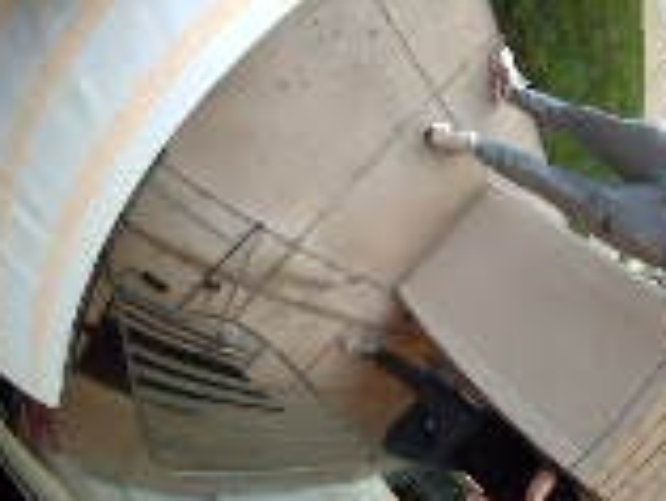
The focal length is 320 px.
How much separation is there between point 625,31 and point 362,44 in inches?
76.38

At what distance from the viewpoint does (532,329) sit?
122.0 cm

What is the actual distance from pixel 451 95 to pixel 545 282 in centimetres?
91.7

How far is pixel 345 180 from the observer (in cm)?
121.6

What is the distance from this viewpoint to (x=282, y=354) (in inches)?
38.25

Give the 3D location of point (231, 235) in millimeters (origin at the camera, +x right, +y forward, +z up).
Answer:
(-356, 1195, 36)

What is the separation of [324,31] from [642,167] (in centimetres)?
102.7

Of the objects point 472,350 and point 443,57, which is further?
point 472,350

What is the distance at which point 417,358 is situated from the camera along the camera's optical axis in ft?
6.548

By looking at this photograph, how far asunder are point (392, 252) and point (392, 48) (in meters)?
0.945

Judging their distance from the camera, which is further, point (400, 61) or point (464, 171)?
point (464, 171)

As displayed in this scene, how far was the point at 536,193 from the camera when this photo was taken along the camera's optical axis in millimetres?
900

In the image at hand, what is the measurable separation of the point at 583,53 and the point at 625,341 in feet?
5.125

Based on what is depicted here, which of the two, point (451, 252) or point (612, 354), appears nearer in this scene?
point (612, 354)

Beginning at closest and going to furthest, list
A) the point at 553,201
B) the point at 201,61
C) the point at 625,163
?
the point at 201,61 < the point at 625,163 < the point at 553,201

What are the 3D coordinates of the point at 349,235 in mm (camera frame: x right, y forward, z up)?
(71, 1401, 62)

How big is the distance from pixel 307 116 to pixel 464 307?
3.579 ft

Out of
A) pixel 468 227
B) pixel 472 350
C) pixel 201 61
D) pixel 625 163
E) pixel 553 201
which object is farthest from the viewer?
pixel 468 227

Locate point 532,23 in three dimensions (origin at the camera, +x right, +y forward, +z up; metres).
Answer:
(0.817, 0.949, 0.972)

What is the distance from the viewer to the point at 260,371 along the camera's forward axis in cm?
176.8

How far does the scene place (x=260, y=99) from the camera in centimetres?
92.2

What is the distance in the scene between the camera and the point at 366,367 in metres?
2.155

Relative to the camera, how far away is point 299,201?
1.201 m
